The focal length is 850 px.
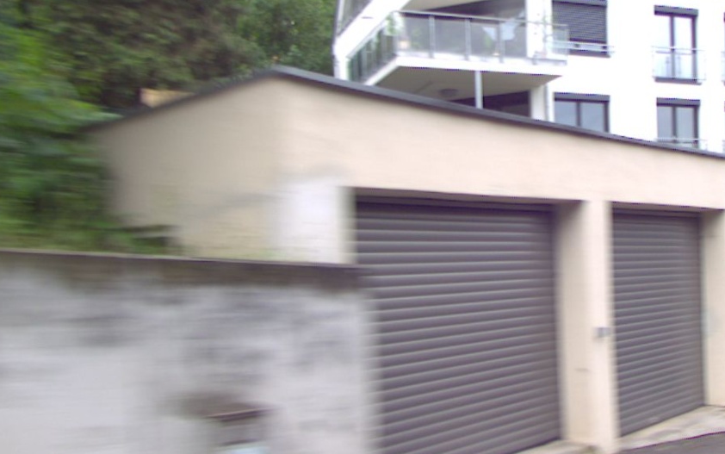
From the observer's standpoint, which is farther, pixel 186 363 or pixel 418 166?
pixel 418 166

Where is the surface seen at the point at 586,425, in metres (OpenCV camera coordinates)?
(2.02, 1.71, 7.41)

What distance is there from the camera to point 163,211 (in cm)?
529

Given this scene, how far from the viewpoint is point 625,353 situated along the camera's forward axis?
8406mm

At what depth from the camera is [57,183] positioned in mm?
6633

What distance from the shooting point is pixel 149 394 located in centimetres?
382

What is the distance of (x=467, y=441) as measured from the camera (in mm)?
6557

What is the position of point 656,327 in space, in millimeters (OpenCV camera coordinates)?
(3166, 1031, 8833)

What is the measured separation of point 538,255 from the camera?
24.1 ft

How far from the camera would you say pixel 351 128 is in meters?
5.51

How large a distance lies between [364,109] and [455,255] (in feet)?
4.98

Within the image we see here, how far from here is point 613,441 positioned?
24.6 feet

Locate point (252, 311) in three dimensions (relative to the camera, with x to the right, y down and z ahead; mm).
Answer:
(-501, 384, 4096)

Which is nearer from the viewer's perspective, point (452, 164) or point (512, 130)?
point (452, 164)

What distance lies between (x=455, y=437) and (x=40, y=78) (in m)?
3.99

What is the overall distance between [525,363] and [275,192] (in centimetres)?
299

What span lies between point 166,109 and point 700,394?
270 inches

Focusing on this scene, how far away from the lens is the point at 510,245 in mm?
7043

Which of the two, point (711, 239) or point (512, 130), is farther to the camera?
point (711, 239)

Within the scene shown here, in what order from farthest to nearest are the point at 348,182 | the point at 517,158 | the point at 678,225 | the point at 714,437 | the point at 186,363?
the point at 678,225
the point at 714,437
the point at 517,158
the point at 348,182
the point at 186,363

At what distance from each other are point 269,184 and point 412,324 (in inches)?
63.4

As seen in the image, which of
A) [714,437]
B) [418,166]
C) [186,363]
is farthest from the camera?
[714,437]

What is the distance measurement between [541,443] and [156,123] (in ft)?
13.1
